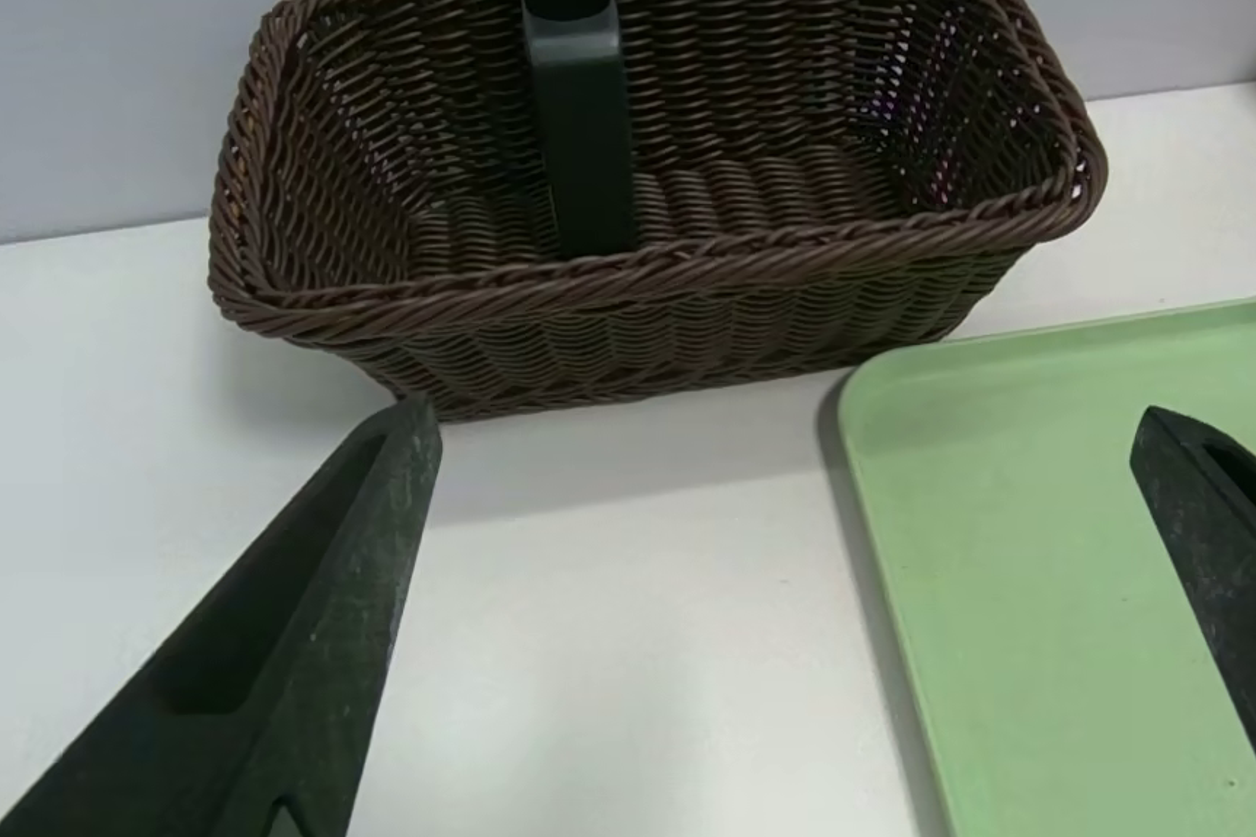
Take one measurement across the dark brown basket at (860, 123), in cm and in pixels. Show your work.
Real size ≈ 29.8 cm
Edge pixels: (211, 221), (1085, 114)
Apparent size = sqrt((1085 - 211)^2 + (221 - 114)^2) = 881 px
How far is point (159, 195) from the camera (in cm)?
46.8
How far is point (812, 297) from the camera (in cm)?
32.7
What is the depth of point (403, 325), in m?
0.286
